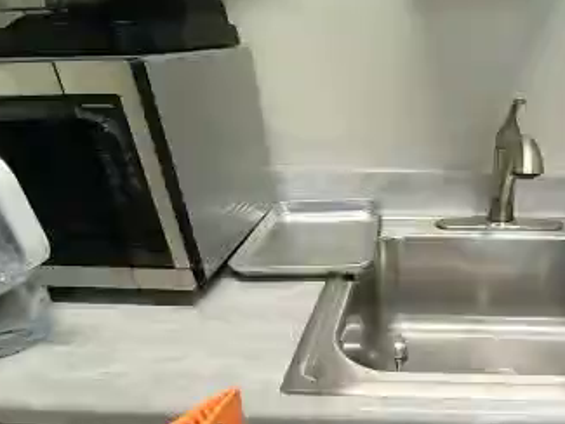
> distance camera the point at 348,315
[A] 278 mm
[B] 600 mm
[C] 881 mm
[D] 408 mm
B
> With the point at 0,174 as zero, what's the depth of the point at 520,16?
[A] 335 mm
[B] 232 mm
B
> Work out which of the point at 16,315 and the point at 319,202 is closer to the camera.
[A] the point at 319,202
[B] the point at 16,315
B
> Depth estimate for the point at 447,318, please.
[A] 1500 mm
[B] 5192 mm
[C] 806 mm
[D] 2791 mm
C
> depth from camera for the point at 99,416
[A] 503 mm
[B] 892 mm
A
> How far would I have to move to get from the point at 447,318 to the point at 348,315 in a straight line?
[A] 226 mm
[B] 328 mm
B
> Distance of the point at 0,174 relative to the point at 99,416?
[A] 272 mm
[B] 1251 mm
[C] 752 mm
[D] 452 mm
A
